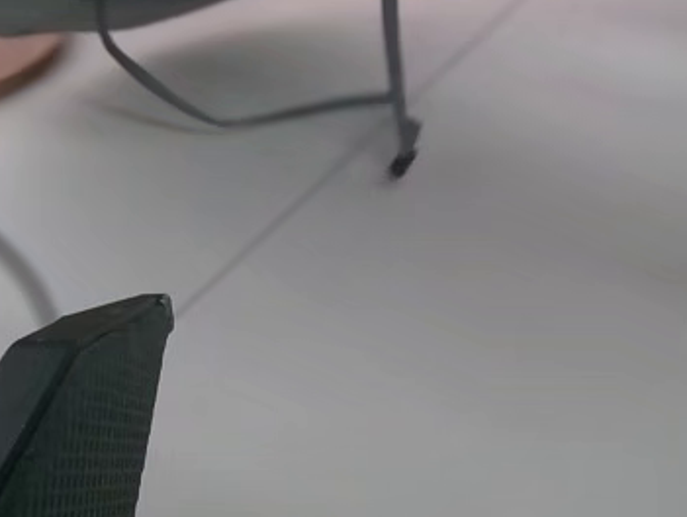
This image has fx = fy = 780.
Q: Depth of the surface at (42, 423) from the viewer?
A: It's about 6.6 centimetres away.
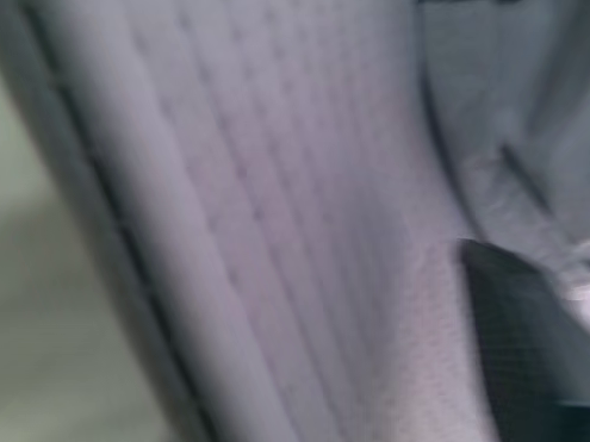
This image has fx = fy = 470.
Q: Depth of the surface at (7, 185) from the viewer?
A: It's about 7.6 centimetres away.
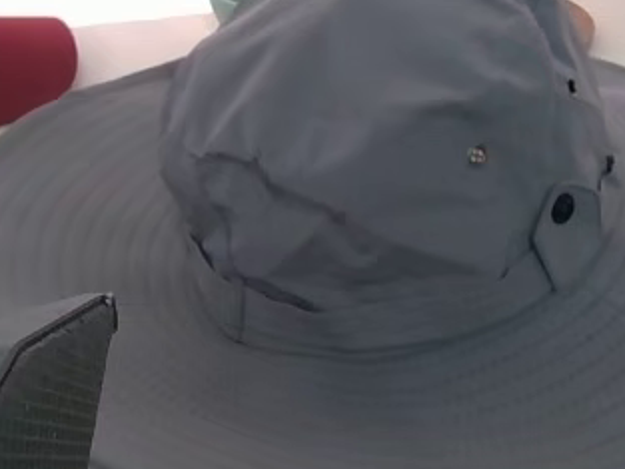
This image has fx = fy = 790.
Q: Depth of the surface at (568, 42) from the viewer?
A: It's about 23.9 centimetres away.
